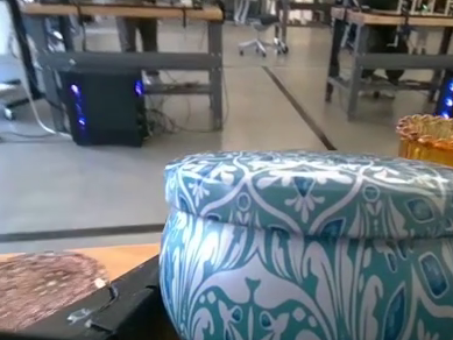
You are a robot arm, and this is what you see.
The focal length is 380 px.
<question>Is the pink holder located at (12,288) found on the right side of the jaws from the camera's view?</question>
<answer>no</answer>
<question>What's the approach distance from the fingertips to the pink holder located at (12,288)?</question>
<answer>0.9 in</answer>
